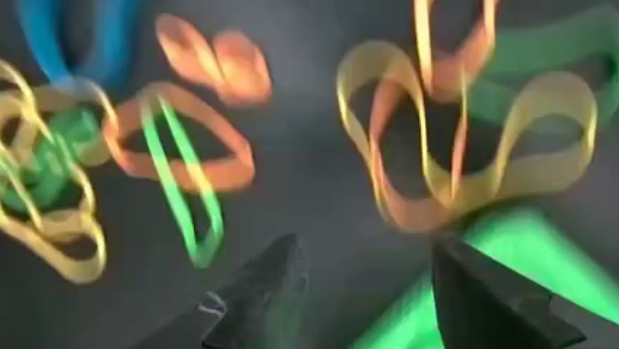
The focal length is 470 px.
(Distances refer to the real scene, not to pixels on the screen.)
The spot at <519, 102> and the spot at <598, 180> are 0.05 m apart.
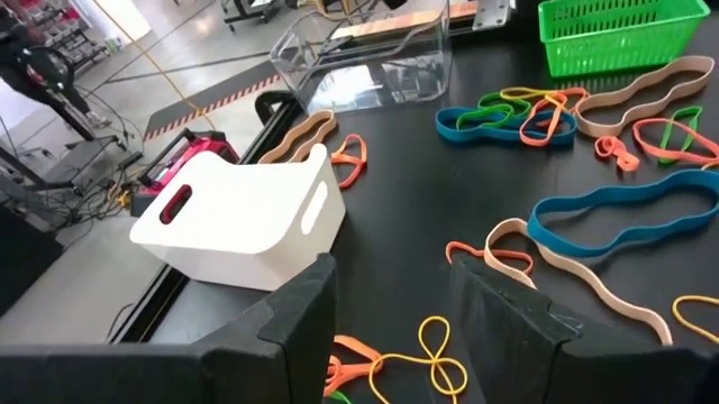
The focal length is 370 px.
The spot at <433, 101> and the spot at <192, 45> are 4.87 m apart.
